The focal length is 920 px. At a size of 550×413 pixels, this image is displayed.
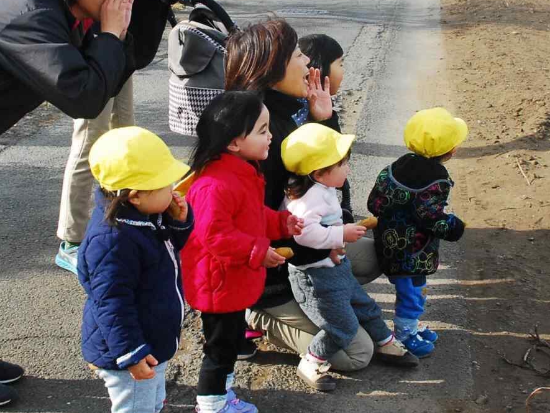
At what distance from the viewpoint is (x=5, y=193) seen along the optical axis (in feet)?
17.8

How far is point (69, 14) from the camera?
110 inches

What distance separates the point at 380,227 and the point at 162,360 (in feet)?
4.12

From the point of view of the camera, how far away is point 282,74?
3.51 meters

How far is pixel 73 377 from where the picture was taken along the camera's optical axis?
136 inches

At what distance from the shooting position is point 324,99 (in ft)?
12.0

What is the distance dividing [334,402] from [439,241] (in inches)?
43.3

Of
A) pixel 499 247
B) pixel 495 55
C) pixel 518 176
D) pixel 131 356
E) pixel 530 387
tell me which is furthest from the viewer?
pixel 495 55

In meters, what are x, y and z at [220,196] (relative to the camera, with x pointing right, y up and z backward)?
(-0.17, 0.03, -2.95)

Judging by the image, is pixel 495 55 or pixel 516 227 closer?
pixel 516 227

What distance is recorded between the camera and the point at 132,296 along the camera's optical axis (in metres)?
2.65

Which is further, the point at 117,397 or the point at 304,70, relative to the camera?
the point at 304,70

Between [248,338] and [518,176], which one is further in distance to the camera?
[518,176]

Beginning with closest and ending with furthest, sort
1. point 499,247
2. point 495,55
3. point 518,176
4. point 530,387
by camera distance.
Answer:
point 530,387 → point 499,247 → point 518,176 → point 495,55

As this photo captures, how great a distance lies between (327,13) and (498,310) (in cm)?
1050

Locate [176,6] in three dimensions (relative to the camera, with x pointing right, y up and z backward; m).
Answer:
(-1.38, 2.82, -12.70)

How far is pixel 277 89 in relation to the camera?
11.7 feet

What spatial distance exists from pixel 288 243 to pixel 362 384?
2.03 feet

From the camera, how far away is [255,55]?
3.48 meters

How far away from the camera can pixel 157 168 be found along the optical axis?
2609 millimetres

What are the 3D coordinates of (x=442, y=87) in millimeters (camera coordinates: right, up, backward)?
(1585, 1132, -8694)

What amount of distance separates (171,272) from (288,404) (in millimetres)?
864

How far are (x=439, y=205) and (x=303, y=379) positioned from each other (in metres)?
0.84
